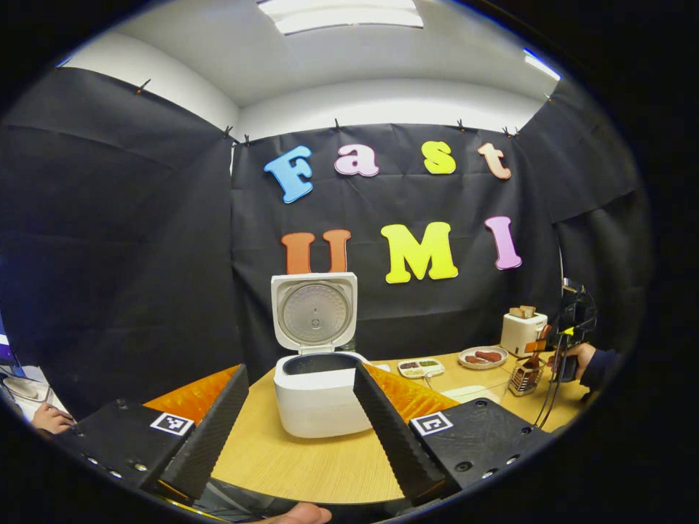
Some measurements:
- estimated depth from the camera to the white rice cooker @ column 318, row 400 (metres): 0.320
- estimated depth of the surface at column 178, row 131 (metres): 0.666
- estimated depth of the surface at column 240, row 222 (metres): 0.993
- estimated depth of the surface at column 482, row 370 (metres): 0.596
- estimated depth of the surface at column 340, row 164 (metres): 1.063
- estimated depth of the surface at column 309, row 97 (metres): 1.665
